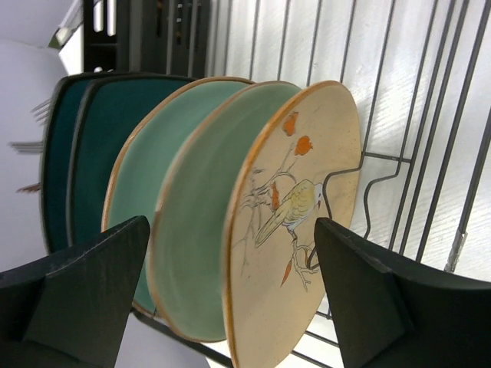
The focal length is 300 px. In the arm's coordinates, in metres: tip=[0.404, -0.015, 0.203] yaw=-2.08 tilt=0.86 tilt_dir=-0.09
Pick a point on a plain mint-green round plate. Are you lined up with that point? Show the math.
Plain mint-green round plate: pixel (149, 157)
Where the gripper would land if lowered vertically: (231, 222)
Error right in the image ≈ -0.052 m
Error up in the image ≈ 0.032 m
Image right, in the arm's axes = (cos(yaw), sin(yaw)) = (cos(-2.08), sin(-2.08)) = (-0.487, -0.873)
Image up, in the arm's axes = (-sin(yaw), cos(yaw)) = (0.873, -0.487)
Move = error right × image right + error up × image up = -0.052 × (-0.487, -0.873) + 0.032 × (0.873, -0.487) = (0.053, 0.030) m
Goal = tip + move = (0.404, -0.015) + (0.053, 0.030) = (0.457, 0.015) m
Length of the move = √(0.053² + 0.030²) = 0.061 m
Lined up (within 0.02 m)? 0.061 ≥ 0.02, so no
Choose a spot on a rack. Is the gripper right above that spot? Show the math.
Rack: pixel (430, 115)
Where the gripper would land if lowered vertically: (231, 222)
Error right in the image ≈ 0.101 m
Error up in the image ≈ 0.068 m
Image right, in the arm's axes = (cos(yaw), sin(yaw)) = (cos(-2.08), sin(-2.08)) = (-0.487, -0.873)
Image up, in the arm's axes = (-sin(yaw), cos(yaw)) = (0.873, -0.487)
Move = error right × image right + error up × image up = 0.101 × (-0.487, -0.873) + 0.068 × (0.873, -0.487) = (0.010, -0.121) m
Goal = tip + move = (0.404, -0.015) + (0.010, -0.121) = (0.414, -0.136) m
Length of the move = √(0.010² + (-0.121)²) = 0.121 m
Lined up (within 0.02 m)? 0.121 ≥ 0.02, so no
